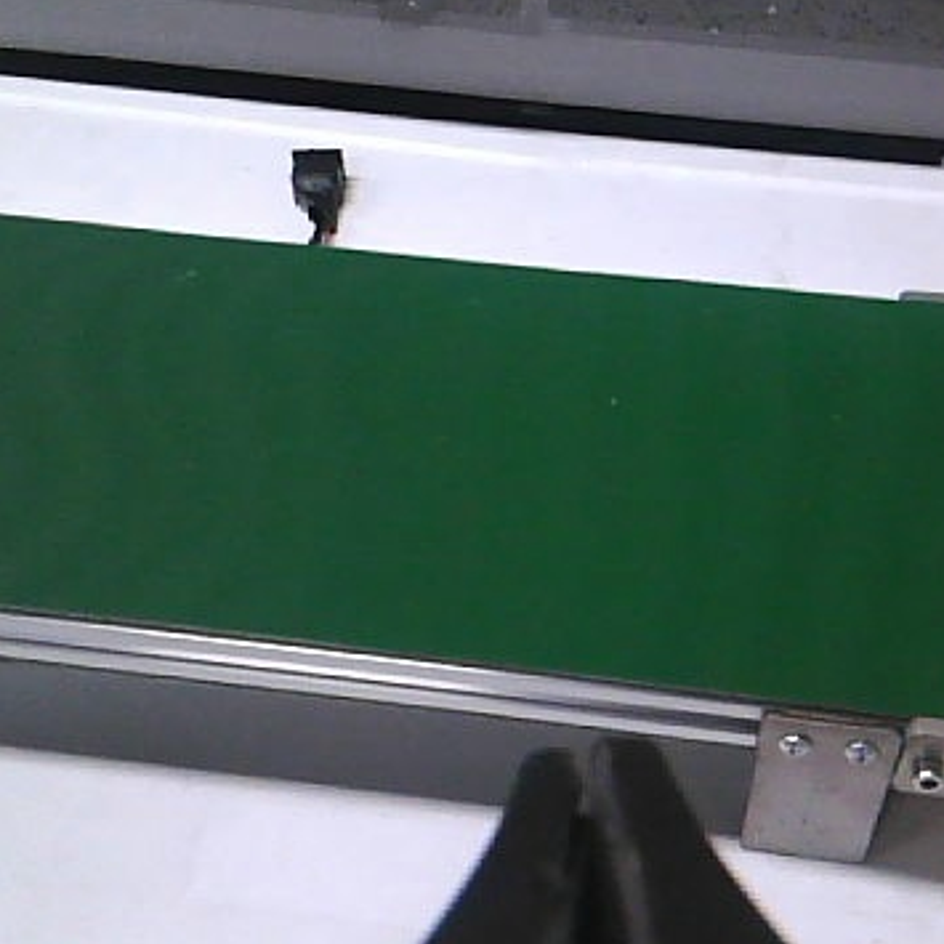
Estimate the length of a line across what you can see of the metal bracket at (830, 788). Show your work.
Real size ≈ 3.3 cm
Edge pixels: (754, 777), (888, 797)
Apparent size = √((888 - 754)² + (797 - 777)²) = 135 px
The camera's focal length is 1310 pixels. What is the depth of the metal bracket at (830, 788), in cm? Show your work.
Depth = focal length · real size / apparent size = 1310 · 3.3 / 135 = 32.0 cm
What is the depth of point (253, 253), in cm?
41.6
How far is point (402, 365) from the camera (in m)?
0.385
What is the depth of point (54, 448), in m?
0.364
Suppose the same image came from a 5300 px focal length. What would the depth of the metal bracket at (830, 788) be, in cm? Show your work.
Depth = focal length · real size / apparent size = 5300 · 3.3 / 135 = 129.6 cm
